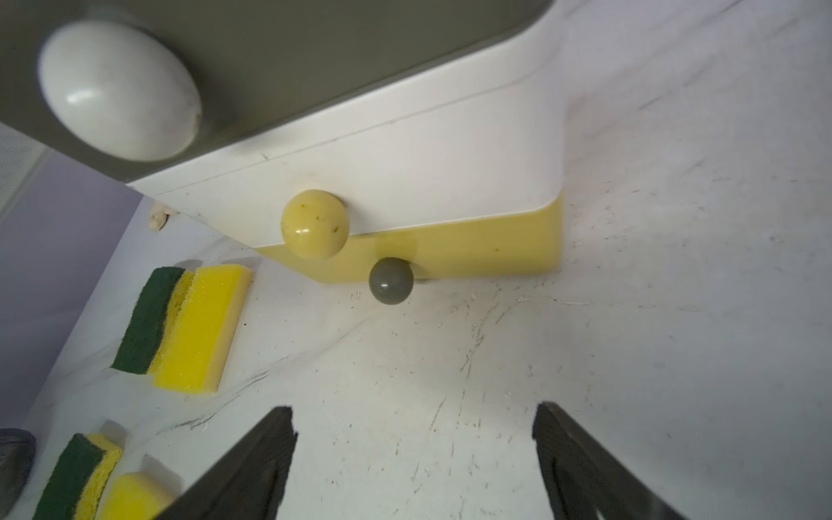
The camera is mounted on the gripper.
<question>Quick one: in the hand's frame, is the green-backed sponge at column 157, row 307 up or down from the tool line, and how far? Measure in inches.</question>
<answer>The up/down move of the end effector in its own frame that lines it up with the green-backed sponge at column 157, row 307 is 4.3 inches down.</answer>
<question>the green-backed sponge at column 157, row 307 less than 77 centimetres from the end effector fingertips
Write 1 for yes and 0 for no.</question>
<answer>1</answer>
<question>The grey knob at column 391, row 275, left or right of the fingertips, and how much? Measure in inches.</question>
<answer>With respect to the gripper tips, the lateral displacement of the grey knob at column 391, row 275 is 0.5 inches to the left.</answer>
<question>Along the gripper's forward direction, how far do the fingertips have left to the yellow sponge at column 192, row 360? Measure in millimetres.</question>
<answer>Along where the gripper points, the separation between its tips and the yellow sponge at column 192, row 360 is 137 millimetres.</answer>
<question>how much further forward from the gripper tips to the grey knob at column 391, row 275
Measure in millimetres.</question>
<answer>Along the tool axis, the grey knob at column 391, row 275 sits beyond the tool tip by 91 millimetres.</answer>
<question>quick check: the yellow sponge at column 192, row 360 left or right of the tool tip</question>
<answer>Aligning the TCP with the yellow sponge at column 192, row 360 requires a shift to the left.</answer>
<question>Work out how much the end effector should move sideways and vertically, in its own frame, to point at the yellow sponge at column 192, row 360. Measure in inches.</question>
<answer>To line the gripper up with the yellow sponge at column 192, row 360 in its own frame, it should move 8.1 inches to the left and 4.6 inches down.</answer>
